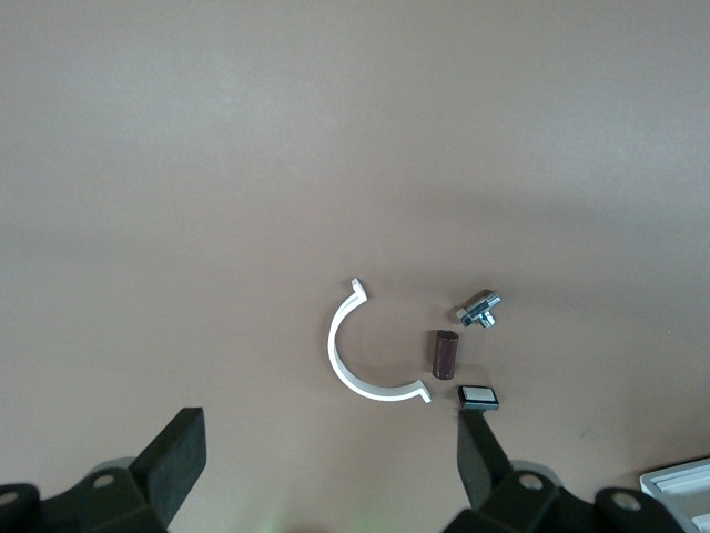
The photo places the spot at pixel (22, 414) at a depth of 63.3 cm.
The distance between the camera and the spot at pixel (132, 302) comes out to 58.4 cm.
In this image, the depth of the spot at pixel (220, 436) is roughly 63.9 cm.
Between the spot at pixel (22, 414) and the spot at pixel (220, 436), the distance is 29.4 cm.
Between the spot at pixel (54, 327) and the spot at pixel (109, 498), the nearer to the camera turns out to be the spot at pixel (109, 498).
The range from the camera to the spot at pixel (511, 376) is 60.7 cm.
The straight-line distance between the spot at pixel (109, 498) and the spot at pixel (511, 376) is 58.7 cm.
